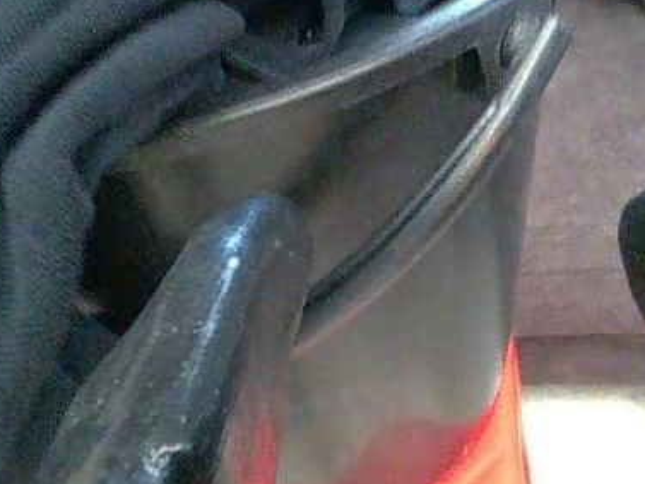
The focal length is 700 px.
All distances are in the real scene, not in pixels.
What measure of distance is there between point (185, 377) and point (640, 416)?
2.875 ft

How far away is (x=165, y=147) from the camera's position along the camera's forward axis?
0.130m

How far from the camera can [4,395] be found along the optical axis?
0.111 m

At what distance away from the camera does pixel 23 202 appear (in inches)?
4.18

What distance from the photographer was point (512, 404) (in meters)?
0.384

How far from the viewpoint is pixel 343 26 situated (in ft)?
0.656

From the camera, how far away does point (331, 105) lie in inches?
5.02

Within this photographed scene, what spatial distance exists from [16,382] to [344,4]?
139 millimetres

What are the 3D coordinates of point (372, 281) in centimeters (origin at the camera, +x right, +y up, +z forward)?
(1.1, -0.9, 15.4)

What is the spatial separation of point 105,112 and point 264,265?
0.166 ft

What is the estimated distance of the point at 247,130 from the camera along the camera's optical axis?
13.3 centimetres

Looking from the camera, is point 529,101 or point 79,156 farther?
point 529,101

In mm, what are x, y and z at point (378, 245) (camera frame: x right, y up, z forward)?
(13, -1, 156)

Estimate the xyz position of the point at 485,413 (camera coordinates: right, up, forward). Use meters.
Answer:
(0.081, -0.085, 0.340)

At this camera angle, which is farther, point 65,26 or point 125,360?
point 65,26

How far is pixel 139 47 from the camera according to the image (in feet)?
0.382

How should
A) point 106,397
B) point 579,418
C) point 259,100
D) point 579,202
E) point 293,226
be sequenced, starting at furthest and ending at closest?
point 579,418 > point 579,202 > point 259,100 > point 293,226 > point 106,397

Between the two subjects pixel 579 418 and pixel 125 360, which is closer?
pixel 125 360

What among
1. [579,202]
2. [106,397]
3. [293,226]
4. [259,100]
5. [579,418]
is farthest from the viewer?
[579,418]

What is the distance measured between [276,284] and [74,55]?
0.058 metres

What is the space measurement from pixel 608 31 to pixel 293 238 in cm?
65.7

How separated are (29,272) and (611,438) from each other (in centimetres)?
83.1

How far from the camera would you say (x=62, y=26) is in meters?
0.111
